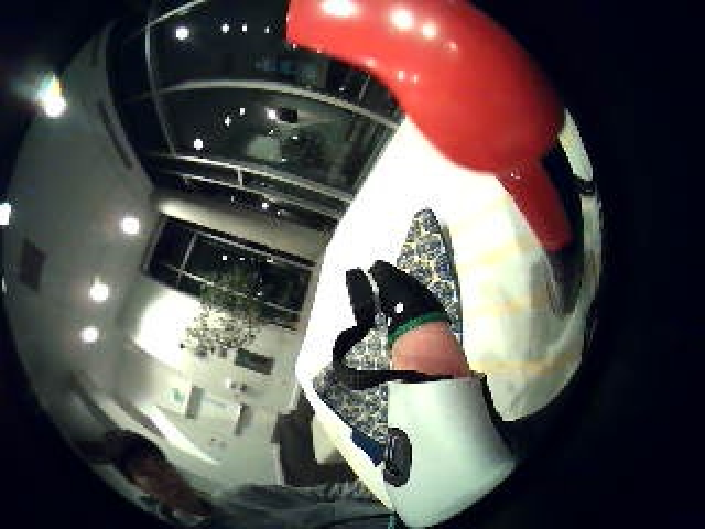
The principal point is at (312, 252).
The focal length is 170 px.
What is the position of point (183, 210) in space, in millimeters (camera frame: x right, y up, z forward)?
(-2290, 756, 2521)

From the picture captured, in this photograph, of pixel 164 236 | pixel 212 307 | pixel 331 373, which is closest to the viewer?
pixel 331 373

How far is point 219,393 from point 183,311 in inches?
63.75

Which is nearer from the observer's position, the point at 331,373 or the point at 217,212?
the point at 331,373

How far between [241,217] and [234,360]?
8.086 feet

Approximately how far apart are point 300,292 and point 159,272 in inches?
126.22

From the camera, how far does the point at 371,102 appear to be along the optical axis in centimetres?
128.3

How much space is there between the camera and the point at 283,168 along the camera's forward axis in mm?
2302

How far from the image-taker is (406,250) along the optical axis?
0.827 feet

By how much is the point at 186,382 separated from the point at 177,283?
1.99 meters

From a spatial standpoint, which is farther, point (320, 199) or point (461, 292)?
point (320, 199)

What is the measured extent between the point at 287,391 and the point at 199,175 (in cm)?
401.8

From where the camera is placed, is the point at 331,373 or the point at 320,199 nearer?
the point at 331,373

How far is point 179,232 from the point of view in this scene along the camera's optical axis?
3.29 meters

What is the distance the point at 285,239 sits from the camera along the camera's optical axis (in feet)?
8.95

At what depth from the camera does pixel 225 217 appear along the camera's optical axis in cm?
260.5

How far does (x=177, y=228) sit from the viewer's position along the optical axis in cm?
330.6

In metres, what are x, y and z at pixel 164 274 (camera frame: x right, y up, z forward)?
(-3.230, -0.469, 2.928)

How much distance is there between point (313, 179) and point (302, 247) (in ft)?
3.56

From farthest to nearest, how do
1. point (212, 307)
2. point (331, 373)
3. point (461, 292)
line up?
point (212, 307) > point (331, 373) > point (461, 292)

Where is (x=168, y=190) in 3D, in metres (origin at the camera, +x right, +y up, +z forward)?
(-2.736, 1.184, 2.487)

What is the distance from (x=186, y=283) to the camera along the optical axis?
118.81 inches

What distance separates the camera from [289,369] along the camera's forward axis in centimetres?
262.1
